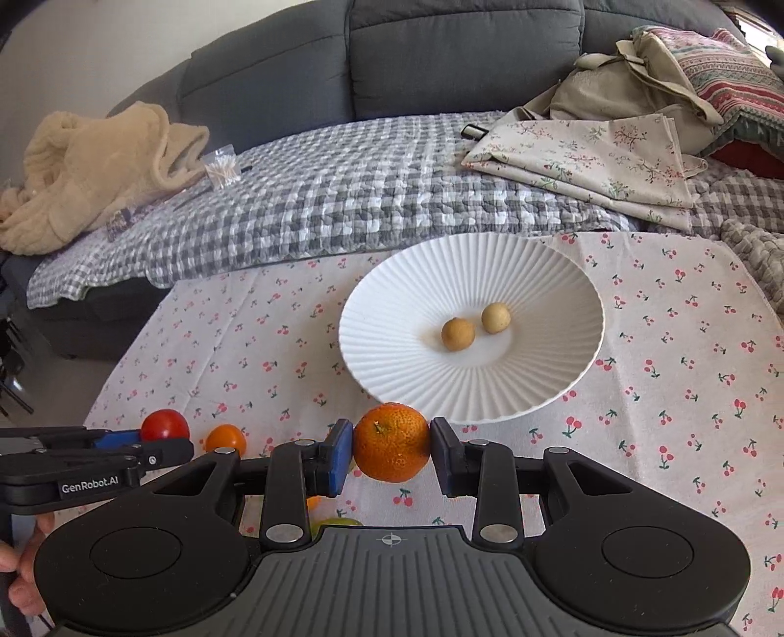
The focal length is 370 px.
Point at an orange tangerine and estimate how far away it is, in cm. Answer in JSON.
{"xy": [391, 442], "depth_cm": 12.7}
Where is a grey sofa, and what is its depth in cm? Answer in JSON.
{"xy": [441, 54], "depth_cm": 64.7}
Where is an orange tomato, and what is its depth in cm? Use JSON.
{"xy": [226, 437], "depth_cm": 27.1}
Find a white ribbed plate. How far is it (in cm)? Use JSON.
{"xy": [392, 343], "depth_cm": 30.6}
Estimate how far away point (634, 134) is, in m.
0.39
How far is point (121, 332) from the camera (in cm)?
72.5
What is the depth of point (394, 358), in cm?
29.1
